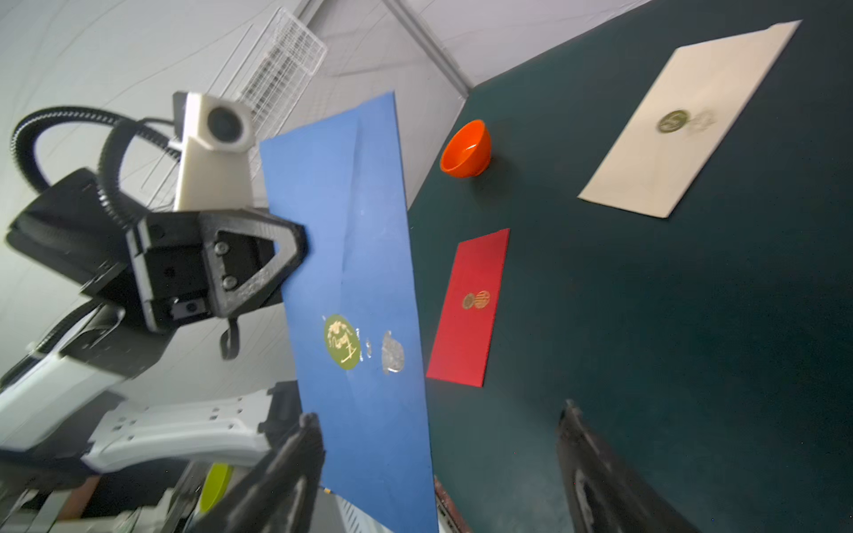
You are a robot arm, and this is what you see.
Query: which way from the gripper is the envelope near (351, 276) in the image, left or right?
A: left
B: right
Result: A
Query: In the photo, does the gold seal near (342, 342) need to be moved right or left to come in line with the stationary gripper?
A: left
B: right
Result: B
